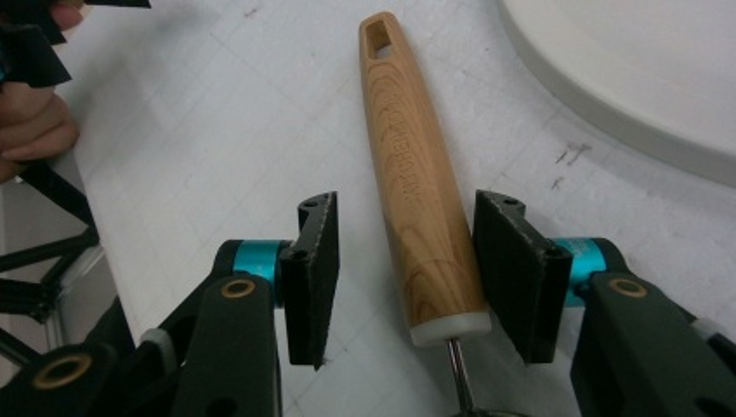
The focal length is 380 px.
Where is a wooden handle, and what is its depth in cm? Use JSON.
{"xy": [433, 252], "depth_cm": 10.2}
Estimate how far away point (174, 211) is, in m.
0.18
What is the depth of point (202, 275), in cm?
15.8
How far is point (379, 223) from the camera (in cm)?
12.8
